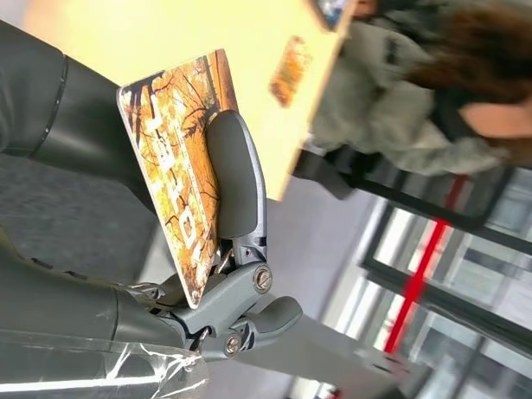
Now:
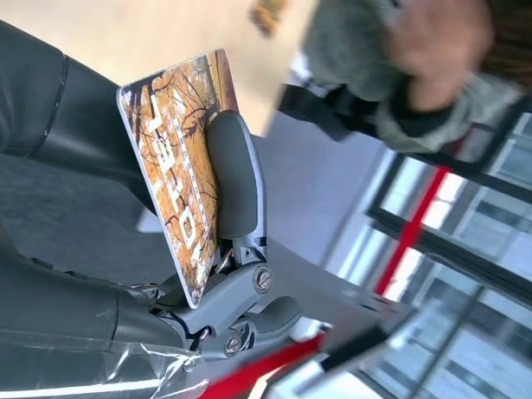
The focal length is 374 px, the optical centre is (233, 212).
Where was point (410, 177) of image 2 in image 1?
[399, 228]
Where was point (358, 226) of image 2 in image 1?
[353, 278]
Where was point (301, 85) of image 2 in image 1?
[306, 148]
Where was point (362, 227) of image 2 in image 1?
[357, 279]
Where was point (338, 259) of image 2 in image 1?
[334, 312]
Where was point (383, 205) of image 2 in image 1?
[376, 256]
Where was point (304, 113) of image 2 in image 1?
[312, 177]
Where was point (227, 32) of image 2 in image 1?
[250, 104]
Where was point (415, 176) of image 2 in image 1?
[404, 226]
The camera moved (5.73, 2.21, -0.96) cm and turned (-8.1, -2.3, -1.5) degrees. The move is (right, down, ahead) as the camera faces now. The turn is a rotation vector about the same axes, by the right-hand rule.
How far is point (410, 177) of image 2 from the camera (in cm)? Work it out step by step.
Same point in image 1: (399, 228)
Lens distortion: small
Corrected for the turn = (399, 228) rotated by (8.1, 2.3, 1.5) degrees = (418, 179)
Disparity in x = 418 - 410 = 8 px, too small to triangulate
Estimated depth ≈ 407.5 cm
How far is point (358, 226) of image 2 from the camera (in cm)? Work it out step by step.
Same point in image 1: (353, 278)
Lens distortion: small
Corrected for the turn = (353, 278) rotated by (8.1, 2.3, 1.5) degrees = (367, 228)
Disparity in x = 367 - 358 = 9 px, too small to triangulate
Estimated depth ≈ 422.6 cm
